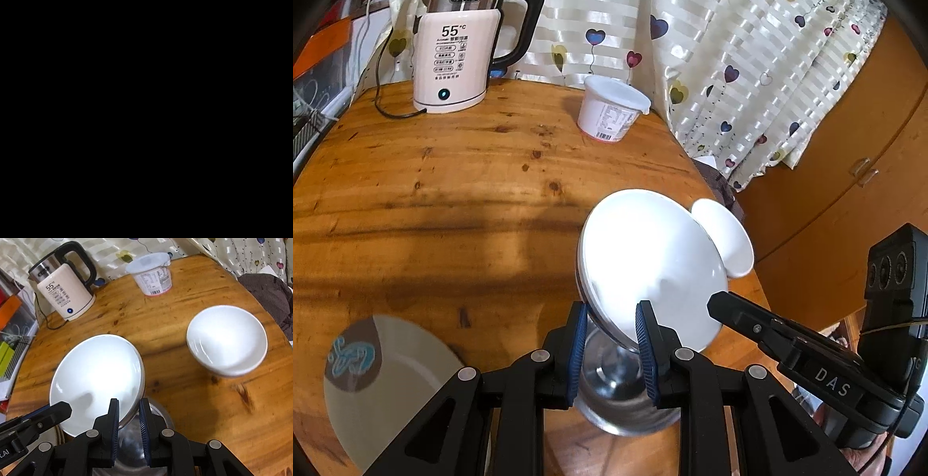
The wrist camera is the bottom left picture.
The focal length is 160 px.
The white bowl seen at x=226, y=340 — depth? approximately 21.0 cm
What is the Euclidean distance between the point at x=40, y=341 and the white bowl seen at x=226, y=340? approximately 59.9 cm
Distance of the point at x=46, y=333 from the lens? approximately 51.1 cm
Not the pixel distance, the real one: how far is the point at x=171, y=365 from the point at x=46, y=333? approximately 51.1 cm
